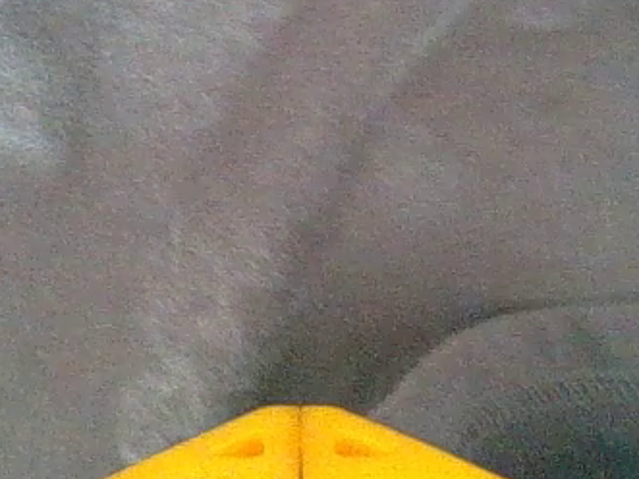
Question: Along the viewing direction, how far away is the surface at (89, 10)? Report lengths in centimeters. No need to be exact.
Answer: 15 centimeters

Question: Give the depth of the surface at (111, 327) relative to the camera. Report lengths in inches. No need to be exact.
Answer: 6 inches

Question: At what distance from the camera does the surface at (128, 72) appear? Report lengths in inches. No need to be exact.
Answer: 6 inches

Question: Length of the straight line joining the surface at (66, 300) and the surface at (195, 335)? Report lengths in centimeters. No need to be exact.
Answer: 3 centimeters

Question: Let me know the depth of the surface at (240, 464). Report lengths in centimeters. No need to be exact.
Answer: 8 centimeters

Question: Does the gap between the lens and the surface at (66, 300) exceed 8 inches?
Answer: no

